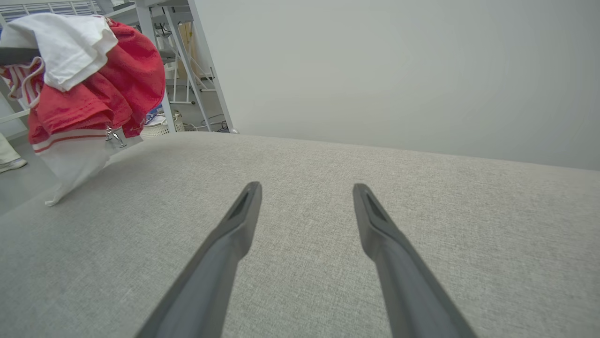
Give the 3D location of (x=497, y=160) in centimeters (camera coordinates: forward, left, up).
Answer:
(29.1, -25.7, 0.9)

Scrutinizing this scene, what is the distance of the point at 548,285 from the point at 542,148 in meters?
0.43

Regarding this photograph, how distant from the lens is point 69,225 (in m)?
0.29

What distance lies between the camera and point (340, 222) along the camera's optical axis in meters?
0.22

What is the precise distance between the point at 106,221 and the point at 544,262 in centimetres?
43.8

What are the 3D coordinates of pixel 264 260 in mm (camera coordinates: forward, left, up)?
(198, 30, -80)

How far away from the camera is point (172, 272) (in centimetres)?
20.2

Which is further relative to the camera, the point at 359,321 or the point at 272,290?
the point at 272,290

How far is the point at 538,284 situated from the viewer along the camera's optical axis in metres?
0.15

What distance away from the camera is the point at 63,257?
0.791 ft

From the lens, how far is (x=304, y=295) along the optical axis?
0.552 feet

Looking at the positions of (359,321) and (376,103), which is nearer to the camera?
(359,321)

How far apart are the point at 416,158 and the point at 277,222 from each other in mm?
208

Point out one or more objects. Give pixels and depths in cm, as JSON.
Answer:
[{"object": "garment", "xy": [93, 89], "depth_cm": 30.4}, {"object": "pale wall", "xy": [399, 71], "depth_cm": 47.8}]

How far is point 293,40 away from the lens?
550 millimetres

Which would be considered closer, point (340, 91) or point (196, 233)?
point (196, 233)

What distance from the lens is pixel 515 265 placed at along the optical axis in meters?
0.16

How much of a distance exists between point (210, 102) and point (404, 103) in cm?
202.3
